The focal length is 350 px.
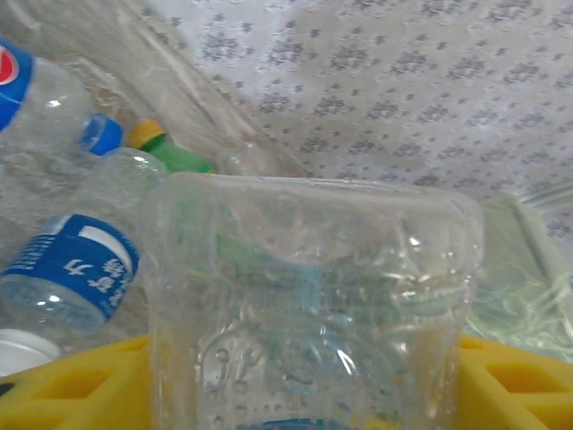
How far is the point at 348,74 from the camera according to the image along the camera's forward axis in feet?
1.653

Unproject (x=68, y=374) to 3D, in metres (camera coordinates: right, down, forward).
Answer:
(-0.044, 0.032, 0.069)

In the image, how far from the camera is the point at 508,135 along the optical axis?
622 millimetres

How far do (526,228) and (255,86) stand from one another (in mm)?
398

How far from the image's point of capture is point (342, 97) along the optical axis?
1.764 feet

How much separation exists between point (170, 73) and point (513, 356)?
43.3 centimetres

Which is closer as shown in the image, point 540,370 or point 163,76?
point 540,370

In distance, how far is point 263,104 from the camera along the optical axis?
54.3cm

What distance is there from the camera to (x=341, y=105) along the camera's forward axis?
54.9cm

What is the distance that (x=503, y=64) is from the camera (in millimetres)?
498

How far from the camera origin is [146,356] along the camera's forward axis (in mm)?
74

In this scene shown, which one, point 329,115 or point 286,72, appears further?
point 329,115

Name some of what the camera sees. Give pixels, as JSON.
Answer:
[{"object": "bottle", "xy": [308, 295]}]

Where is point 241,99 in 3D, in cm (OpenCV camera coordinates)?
(-7.5, -17.5, 53.2)

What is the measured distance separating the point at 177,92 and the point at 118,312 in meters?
0.261

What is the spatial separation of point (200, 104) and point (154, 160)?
20.6 cm

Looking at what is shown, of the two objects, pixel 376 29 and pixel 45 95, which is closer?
pixel 45 95

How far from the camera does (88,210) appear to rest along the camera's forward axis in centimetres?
21.4
